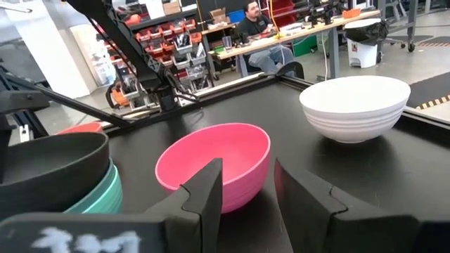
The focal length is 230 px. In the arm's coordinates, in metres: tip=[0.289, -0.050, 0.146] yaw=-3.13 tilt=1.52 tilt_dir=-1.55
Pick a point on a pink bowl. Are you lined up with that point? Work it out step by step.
Pink bowl: at (232, 141)
Spot straight below the gripper: below the image
Offset right in the image ≈ -0.026 m
Offset up in the image ≈ 0.220 m
Image right, in the arm's axes = (cos(yaw), sin(yaw)) = (cos(-3.13), sin(-3.13)) = (-1.000, -0.012)
Image up, in the arm's axes = (-sin(yaw), cos(yaw)) = (0.012, -1.000)
Move = offset right × image right + offset up × image up = -0.026 × (-1.000, -0.012) + 0.220 × (0.012, -1.000) = (0.029, -0.220) m
Target = tip + move = (0.289, -0.050) + (0.029, -0.220) = (0.318, -0.270) m
Distance to move = √(0.029² + (-0.220)²) = 0.222 m
Lined up (within 0.02 m)? 0.222 ≥ 0.02, so no
